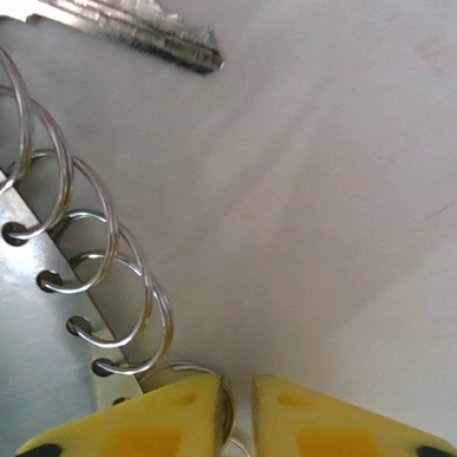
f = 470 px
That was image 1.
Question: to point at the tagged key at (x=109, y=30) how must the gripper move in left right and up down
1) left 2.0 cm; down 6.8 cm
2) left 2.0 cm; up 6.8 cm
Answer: 2) left 2.0 cm; up 6.8 cm

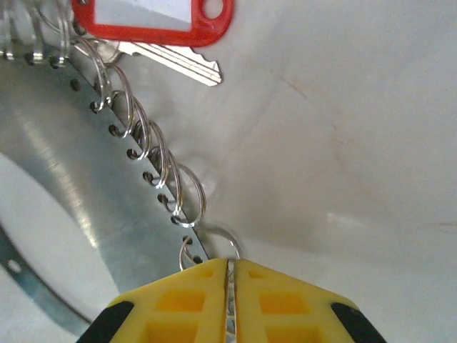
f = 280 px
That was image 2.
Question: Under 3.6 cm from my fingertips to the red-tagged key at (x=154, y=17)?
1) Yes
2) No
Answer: 2) No

